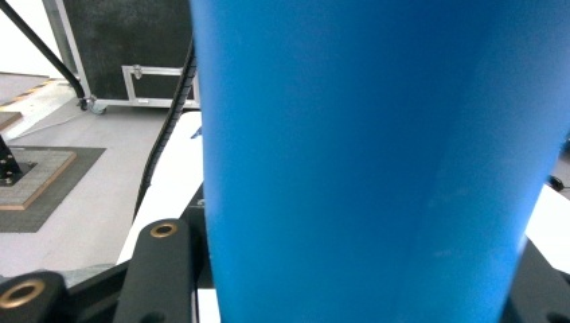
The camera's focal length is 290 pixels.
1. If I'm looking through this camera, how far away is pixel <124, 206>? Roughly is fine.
about 4 feet
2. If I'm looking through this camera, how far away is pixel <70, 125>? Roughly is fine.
about 6 feet
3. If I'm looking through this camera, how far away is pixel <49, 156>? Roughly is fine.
about 5 feet
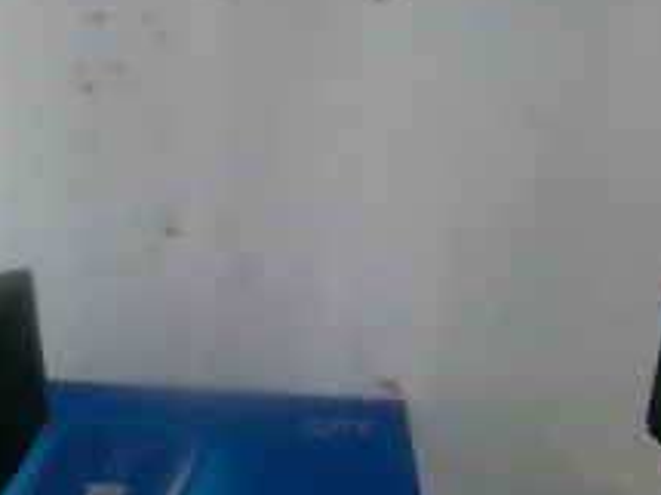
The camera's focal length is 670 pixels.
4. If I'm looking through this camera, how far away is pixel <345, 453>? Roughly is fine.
about 1 foot
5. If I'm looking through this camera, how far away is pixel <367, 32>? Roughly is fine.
about 1 foot
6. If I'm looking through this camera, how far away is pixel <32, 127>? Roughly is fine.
about 1 foot
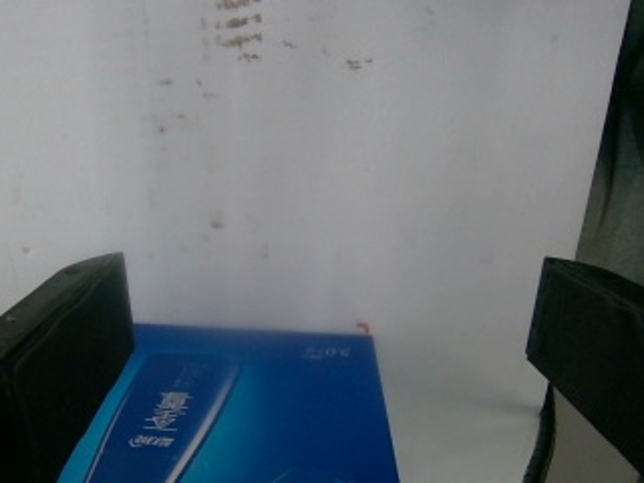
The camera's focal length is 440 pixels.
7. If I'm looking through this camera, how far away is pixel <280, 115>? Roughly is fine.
about 1 foot
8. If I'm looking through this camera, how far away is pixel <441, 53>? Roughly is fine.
about 1 foot
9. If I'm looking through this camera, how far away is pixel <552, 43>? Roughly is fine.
about 1 foot
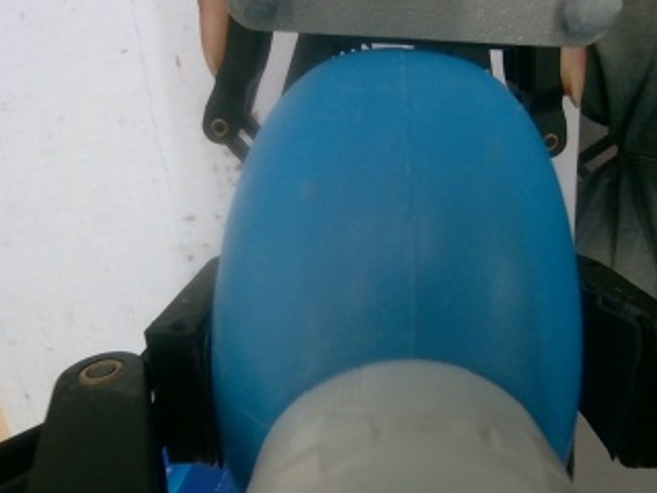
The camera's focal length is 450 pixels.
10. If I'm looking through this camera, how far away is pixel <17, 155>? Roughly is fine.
about 1 foot
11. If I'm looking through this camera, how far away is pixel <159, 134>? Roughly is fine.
about 1 foot
